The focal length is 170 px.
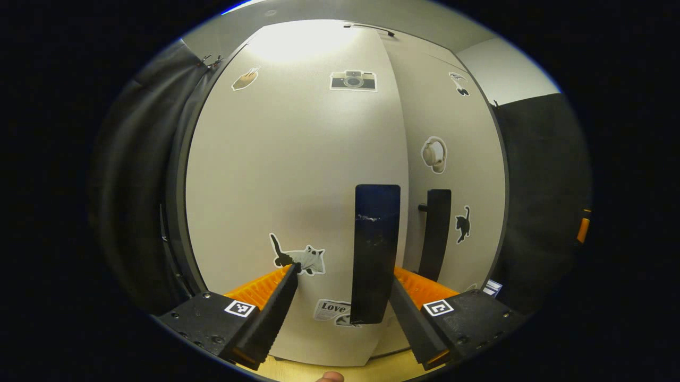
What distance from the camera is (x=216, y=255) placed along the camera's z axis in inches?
5.25

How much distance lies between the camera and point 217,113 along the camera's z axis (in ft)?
0.440

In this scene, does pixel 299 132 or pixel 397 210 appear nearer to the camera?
pixel 397 210

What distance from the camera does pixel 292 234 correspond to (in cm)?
13.3

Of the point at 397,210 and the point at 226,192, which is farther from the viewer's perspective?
the point at 226,192

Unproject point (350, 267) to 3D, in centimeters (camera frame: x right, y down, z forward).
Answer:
(1.0, 7.2, 13.2)

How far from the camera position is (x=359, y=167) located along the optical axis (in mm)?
133

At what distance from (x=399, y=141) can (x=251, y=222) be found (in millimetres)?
151

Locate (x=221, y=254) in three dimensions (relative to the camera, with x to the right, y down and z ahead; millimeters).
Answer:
(-122, 72, 133)

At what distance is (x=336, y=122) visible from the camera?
5.25 inches

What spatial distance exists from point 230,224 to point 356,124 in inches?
6.04

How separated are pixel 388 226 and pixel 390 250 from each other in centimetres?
1.8

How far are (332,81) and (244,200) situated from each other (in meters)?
0.154

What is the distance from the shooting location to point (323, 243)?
0.436 feet

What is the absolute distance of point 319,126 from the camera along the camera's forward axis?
13.4 cm

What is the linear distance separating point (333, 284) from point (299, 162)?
0.124 m

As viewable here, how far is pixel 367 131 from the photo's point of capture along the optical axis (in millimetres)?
133

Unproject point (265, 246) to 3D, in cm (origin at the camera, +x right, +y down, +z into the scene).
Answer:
(-6.5, 5.3, 13.3)

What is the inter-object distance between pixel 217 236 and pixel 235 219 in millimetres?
35

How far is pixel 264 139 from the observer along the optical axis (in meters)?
0.134
